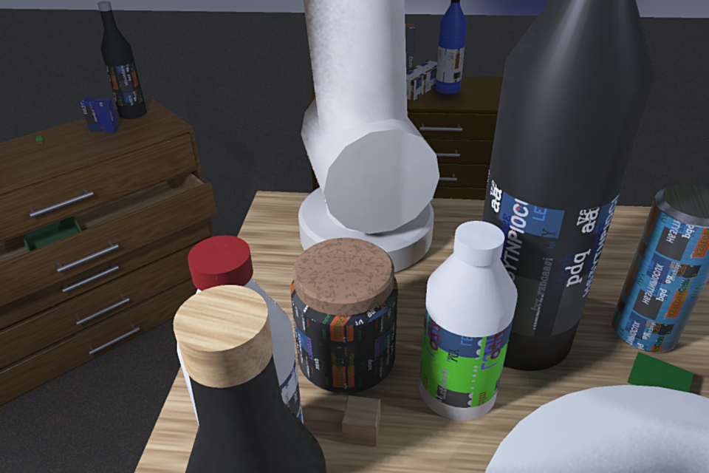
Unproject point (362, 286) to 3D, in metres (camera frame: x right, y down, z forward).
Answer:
(0.005, 0.034, 0.392)

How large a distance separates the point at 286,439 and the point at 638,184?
2.53 meters

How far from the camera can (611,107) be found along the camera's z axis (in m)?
0.32

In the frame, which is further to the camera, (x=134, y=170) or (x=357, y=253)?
(x=134, y=170)

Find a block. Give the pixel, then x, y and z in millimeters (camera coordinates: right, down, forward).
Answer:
(361, 420), at (5, 127, 393)

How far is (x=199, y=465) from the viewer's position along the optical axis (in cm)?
21.3

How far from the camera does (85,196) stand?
4.545 feet

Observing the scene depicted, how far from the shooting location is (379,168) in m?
0.49

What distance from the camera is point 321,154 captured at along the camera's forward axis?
0.50 metres

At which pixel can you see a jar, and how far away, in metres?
(345, 314), 0.388 metres

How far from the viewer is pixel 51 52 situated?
3.85m

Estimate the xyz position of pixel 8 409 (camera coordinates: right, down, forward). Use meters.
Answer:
(-0.934, 0.468, 1.535)

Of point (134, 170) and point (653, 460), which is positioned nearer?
point (653, 460)

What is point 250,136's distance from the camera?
2814 mm

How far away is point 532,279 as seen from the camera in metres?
0.40

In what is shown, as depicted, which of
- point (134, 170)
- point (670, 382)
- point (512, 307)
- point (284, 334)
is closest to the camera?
point (284, 334)

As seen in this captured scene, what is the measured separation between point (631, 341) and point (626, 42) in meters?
0.26

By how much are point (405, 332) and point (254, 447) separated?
0.981ft

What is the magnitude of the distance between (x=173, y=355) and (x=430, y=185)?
4.503 ft
